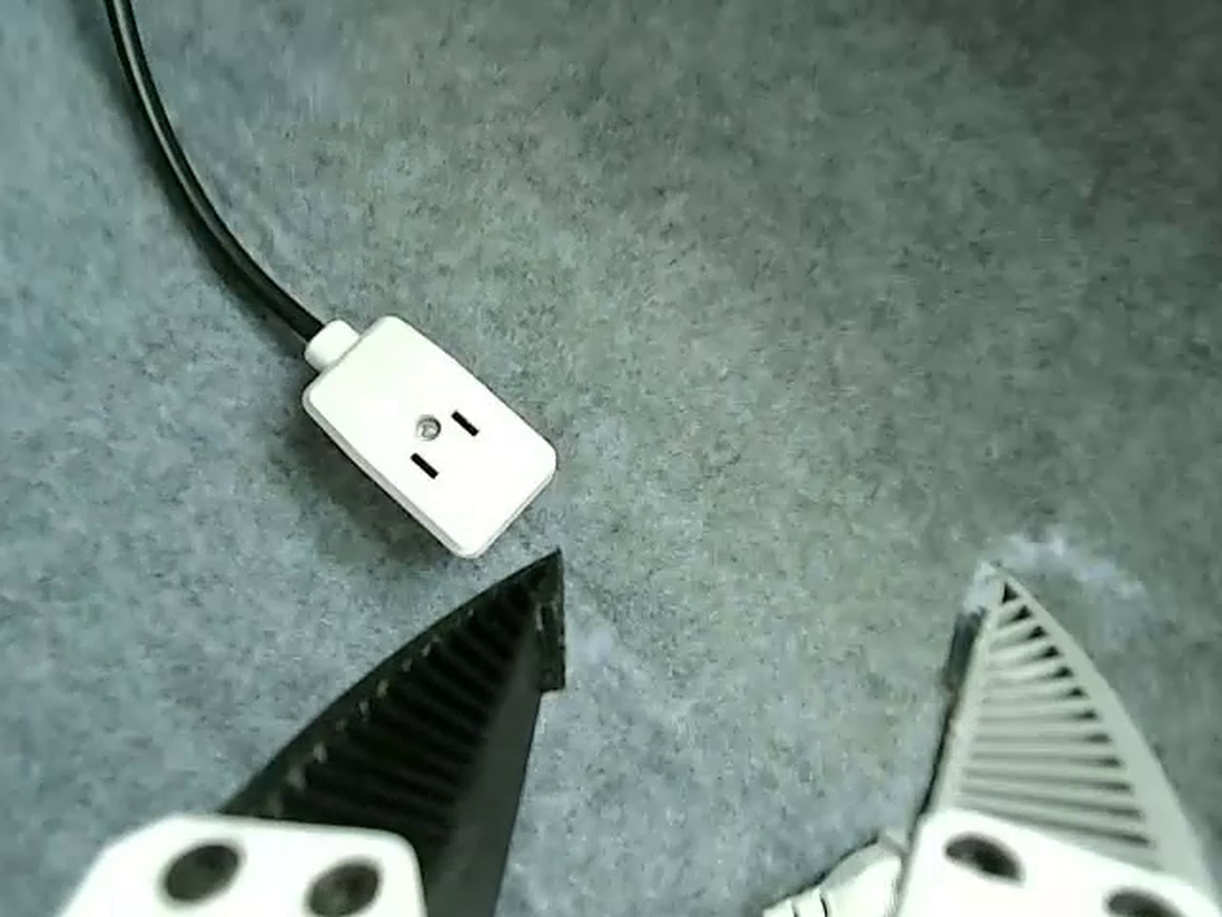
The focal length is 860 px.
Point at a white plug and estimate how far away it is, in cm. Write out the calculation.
Location: (401, 405)
Endpoints: (319, 332), (518, 514)
Size in the image = √((518 − 319)² + (514 − 332)²) = 270 px
True size ≈ 5.8 cm
Depth = focal length × true size / size in the image = 860 × 5.8 / 270 = 18.5 cm
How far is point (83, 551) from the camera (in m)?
0.187
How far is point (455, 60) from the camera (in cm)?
21.3
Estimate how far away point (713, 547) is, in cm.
21.1
